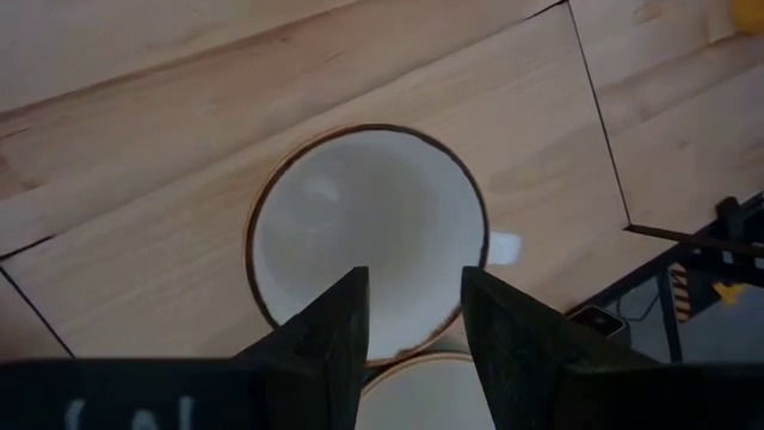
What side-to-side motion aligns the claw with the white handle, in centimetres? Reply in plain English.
Just about 8.6 cm to the right.
